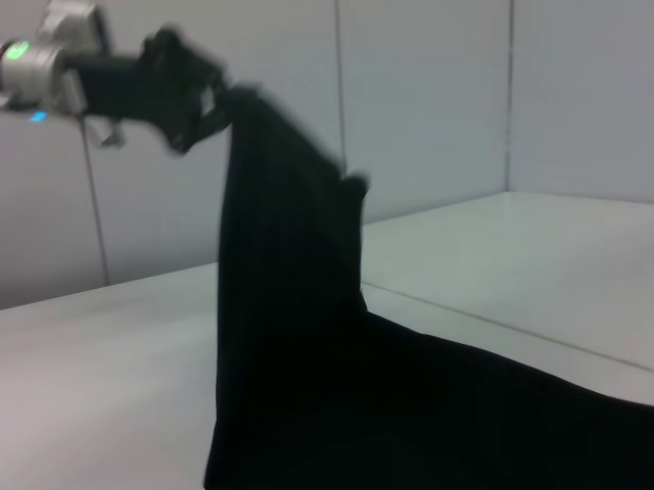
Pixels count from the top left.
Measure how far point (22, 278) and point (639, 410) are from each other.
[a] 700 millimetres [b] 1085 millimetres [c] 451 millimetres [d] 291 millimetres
[a] 700 millimetres
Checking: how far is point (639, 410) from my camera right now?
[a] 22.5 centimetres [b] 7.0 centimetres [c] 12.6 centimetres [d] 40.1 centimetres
[d] 40.1 centimetres
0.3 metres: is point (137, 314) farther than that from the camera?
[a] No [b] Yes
[b] Yes
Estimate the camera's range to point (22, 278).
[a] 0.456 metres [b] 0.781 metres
[b] 0.781 metres
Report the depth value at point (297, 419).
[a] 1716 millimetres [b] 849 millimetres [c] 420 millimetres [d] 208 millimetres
[c] 420 millimetres
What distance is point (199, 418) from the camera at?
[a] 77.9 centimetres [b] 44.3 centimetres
[b] 44.3 centimetres
